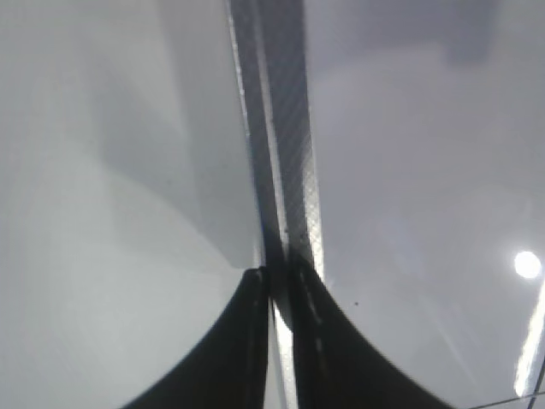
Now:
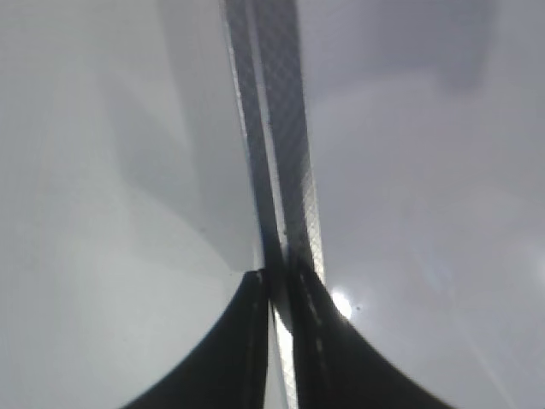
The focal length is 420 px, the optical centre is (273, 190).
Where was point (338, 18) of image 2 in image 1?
out of view
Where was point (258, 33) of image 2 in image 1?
out of view
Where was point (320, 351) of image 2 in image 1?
on the gripper
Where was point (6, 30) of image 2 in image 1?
out of view
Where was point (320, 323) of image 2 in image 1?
on the gripper
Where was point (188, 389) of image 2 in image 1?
on the gripper
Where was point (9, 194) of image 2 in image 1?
out of view
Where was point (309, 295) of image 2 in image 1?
on the gripper
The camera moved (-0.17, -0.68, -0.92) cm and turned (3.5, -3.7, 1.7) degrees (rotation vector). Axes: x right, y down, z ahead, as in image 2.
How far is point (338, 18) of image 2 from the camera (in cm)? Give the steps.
In image 1: out of view, so can't triangulate
Depth by eye ≈ 10.6 cm
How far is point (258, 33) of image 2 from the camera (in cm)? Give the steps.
In image 1: out of view, so can't triangulate
Depth by eye ≈ 10.5 cm
